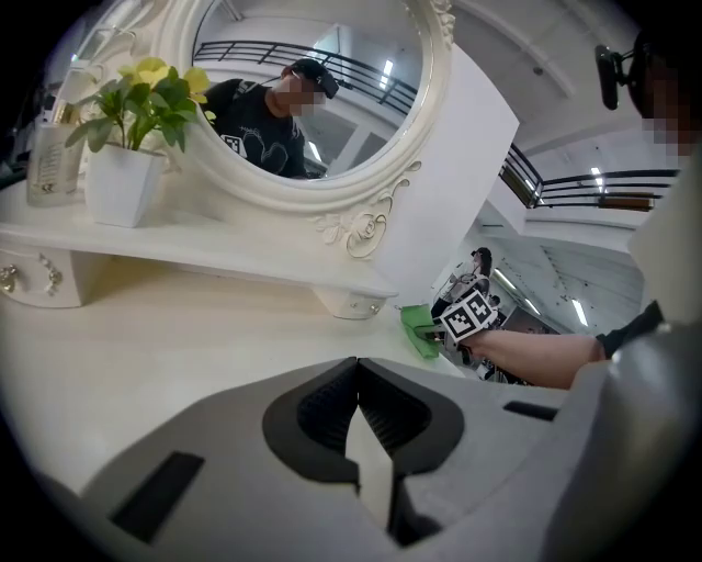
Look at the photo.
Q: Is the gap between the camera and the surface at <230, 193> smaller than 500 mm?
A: yes
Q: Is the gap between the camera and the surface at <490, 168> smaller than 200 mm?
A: no
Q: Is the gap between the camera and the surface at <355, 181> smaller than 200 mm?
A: no
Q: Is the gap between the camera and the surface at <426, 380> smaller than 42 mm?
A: no
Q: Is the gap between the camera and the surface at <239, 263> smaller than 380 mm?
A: yes
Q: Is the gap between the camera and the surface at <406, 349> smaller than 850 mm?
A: yes
